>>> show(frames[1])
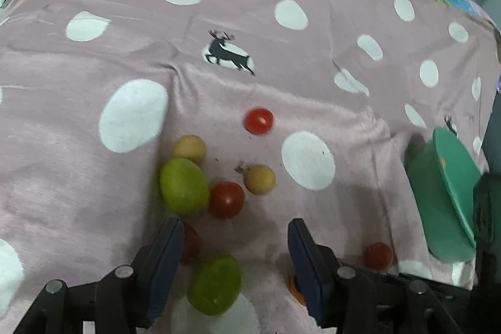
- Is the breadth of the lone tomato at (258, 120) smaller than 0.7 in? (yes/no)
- No.
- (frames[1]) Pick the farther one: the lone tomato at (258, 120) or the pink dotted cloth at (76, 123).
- I'd go with the lone tomato.
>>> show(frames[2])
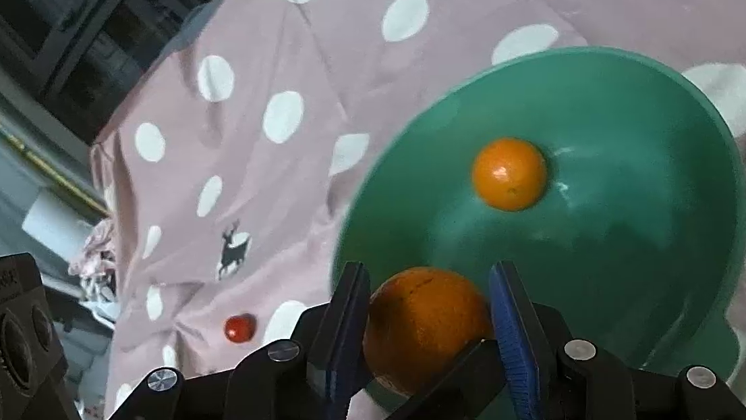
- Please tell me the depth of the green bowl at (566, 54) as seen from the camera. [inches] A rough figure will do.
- Roughly 9 in.
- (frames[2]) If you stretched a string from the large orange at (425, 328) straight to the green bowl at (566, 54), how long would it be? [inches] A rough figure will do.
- About 7 in.
